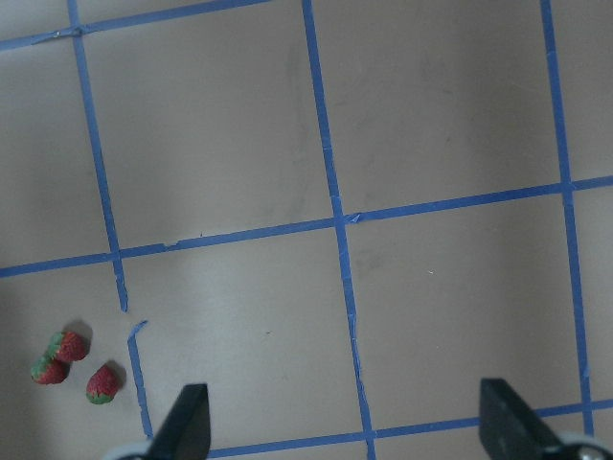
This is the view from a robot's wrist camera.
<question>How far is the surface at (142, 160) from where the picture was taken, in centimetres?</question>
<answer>46.9 cm</answer>
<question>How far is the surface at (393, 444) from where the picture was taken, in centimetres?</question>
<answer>48.8 cm</answer>
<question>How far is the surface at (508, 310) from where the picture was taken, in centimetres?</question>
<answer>46.9 cm</answer>
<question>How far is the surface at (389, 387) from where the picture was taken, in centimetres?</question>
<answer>48.2 cm</answer>
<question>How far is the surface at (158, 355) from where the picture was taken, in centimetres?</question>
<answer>48.9 cm</answer>
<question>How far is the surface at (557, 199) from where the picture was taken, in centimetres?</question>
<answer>45.6 cm</answer>
